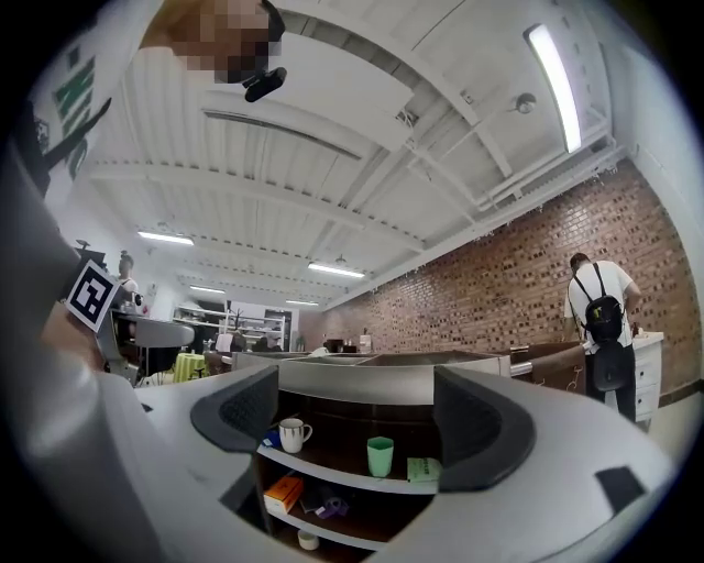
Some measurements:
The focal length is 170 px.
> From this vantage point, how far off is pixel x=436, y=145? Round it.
about 1.34 m
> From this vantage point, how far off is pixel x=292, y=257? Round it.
about 3.41 m
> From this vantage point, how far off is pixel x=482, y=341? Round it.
about 1.82 m
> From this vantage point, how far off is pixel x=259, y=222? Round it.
about 2.38 m
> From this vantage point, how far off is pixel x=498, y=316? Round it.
about 1.69 m
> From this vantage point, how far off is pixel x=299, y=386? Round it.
about 0.35 m
